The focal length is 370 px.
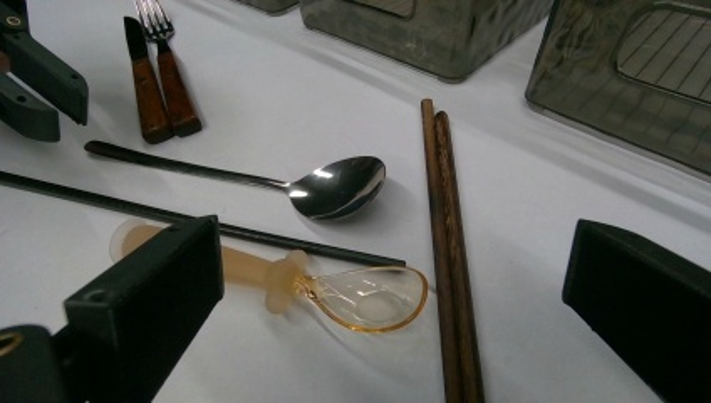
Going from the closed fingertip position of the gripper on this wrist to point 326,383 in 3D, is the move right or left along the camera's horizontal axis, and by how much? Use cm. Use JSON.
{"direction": "left", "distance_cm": 1.9}

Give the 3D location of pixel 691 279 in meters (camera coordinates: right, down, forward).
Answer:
(0.059, 0.014, 0.064)

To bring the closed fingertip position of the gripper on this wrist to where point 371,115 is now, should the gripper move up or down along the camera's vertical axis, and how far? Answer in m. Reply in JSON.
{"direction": "up", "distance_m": 0.056}

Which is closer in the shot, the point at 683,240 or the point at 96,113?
the point at 683,240

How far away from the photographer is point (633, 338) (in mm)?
74

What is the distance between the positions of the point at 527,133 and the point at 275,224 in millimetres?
136

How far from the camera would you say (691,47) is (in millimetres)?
218

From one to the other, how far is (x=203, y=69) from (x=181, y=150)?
88mm

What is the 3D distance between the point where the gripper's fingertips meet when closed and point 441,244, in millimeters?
46

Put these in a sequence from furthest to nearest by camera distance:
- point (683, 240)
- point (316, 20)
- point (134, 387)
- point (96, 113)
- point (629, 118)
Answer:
1. point (316, 20)
2. point (96, 113)
3. point (629, 118)
4. point (683, 240)
5. point (134, 387)

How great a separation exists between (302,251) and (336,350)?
0.139ft

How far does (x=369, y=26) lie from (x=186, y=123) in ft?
0.432

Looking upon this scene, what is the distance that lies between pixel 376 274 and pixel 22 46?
7.72 inches

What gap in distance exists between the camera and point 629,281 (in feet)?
0.239

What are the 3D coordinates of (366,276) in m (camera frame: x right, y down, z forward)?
(0.004, 0.029, 0.144)

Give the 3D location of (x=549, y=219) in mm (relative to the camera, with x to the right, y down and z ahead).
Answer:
(83, 8, 155)

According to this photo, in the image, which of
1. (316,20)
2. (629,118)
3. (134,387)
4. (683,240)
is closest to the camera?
(134,387)

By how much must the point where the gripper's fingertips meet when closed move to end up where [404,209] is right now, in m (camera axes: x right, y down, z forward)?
(0.014, -0.003, 0.053)

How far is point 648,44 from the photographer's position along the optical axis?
226 millimetres

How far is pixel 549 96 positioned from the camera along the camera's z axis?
0.190 metres

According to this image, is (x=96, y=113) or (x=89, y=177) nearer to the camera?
(x=89, y=177)

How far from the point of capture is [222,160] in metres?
0.199

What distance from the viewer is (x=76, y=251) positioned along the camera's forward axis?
16.8cm

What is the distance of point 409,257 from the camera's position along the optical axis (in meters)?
0.149

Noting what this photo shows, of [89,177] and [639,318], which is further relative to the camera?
[89,177]

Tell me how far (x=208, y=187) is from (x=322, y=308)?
0.094 metres

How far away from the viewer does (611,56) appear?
6.24 inches
